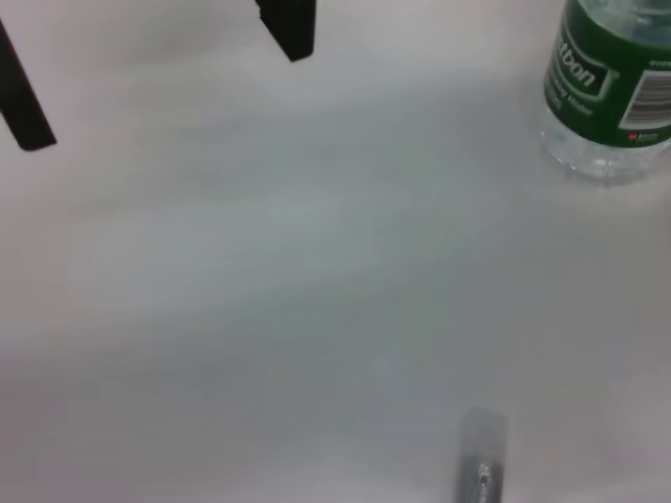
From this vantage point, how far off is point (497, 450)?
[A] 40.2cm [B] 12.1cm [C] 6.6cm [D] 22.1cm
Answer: D
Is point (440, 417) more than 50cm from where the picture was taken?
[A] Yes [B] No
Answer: B
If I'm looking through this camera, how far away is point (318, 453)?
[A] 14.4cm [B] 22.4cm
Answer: B
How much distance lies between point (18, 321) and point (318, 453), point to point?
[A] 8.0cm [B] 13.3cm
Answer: B
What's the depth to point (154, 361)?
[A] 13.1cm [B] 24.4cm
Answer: B
